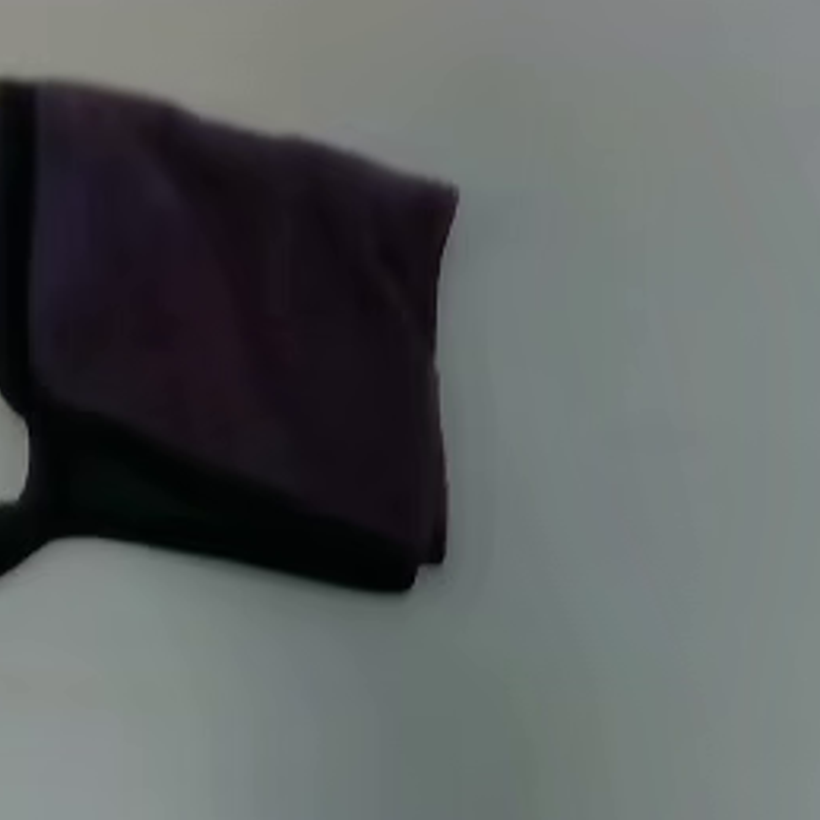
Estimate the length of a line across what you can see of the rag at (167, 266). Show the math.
Physical size ≈ 11.0 cm
Edge pixels: (160, 549), (172, 106)
Size in the image = sqrt((172 - 160)^2 + (549 - 106)^2) = 443 px
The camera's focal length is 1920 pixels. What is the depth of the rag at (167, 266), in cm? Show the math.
Depth = focal length * physical size / size in the image = 1920 * 11.0 / 443 = 47.7 cm
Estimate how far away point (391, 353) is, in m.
0.47
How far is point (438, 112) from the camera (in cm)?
50.7
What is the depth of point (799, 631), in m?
0.49
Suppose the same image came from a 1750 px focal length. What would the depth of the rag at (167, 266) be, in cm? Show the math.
Depth = focal length * physical size / size in the image = 1750 * 11.0 / 443 = 43.5 cm
